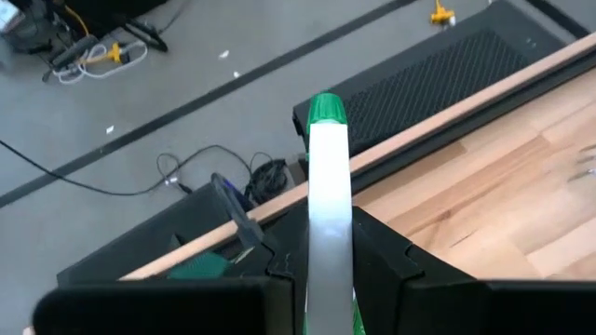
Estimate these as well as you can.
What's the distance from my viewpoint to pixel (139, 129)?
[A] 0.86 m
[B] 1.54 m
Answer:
B
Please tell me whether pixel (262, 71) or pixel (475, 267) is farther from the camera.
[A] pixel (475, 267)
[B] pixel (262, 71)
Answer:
B
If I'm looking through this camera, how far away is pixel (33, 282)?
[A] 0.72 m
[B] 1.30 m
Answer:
B
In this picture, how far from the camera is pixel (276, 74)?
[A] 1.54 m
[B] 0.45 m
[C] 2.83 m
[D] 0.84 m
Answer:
A
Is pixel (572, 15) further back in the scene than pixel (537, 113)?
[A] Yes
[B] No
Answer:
A
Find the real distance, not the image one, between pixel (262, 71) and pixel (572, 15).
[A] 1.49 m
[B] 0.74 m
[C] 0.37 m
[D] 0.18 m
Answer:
A
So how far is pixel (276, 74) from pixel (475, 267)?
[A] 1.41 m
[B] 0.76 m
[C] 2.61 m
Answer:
A
